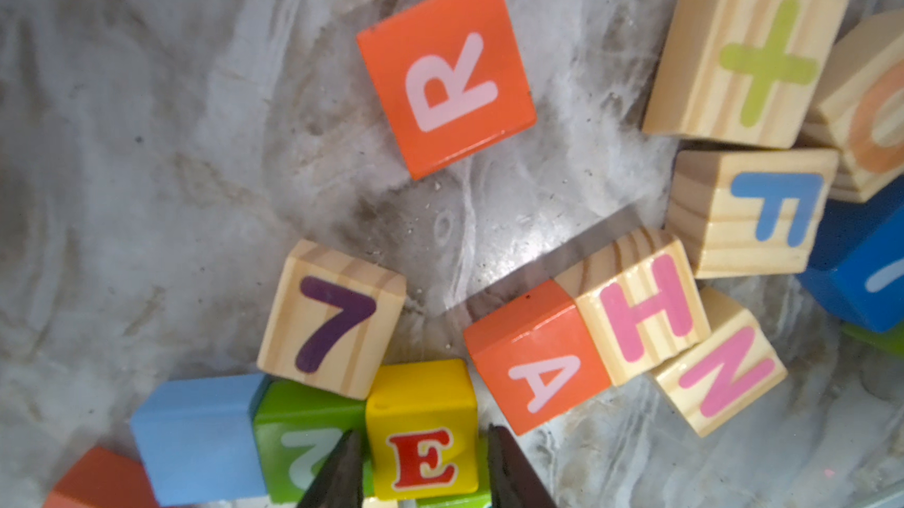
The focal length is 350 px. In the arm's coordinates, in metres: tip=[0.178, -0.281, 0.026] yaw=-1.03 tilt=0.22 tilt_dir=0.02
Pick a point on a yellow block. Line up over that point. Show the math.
Yellow block: at (421, 400)
Spot straight below the gripper: (429, 446)
Error right in the image ≈ -0.001 m
Error up in the image ≈ 0.014 m
Image right, in the arm's axes = (cos(yaw), sin(yaw)) = (cos(-1.03), sin(-1.03)) = (0.515, -0.857)
Image up, in the arm's axes = (-sin(yaw), cos(yaw)) = (0.857, 0.515)
Move = error right * image right + error up * image up = -0.001 * (0.515, -0.857) + 0.014 * (0.857, 0.515) = (0.011, 0.008) m
Target = tip + move = (0.178, -0.281) + (0.011, 0.008) = (0.189, -0.273) m
Distance to move = sqrt(0.011^2 + 0.008^2) = 0.014 m
Lined up already (within 0.02 m)? 0.014 < 0.02, so yes
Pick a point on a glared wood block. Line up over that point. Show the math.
Glared wood block: at (337, 302)
Spot straight below the gripper: (429, 446)
Error right in the image ≈ -0.021 m
Error up in the image ≈ 0.038 m
Image right, in the arm's axes = (cos(yaw), sin(yaw)) = (cos(-1.03), sin(-1.03)) = (0.515, -0.857)
Image up, in the arm's axes = (-sin(yaw), cos(yaw)) = (0.857, 0.515)
Move = error right * image right + error up * image up = -0.021 * (0.515, -0.857) + 0.038 * (0.857, 0.515) = (0.022, 0.038) m
Target = tip + move = (0.178, -0.281) + (0.022, 0.038) = (0.200, -0.243) m
Distance to move = sqrt(0.022^2 + 0.038^2) = 0.044 m
Lined up already (within 0.02 m)? 0.044 >= 0.02, so no
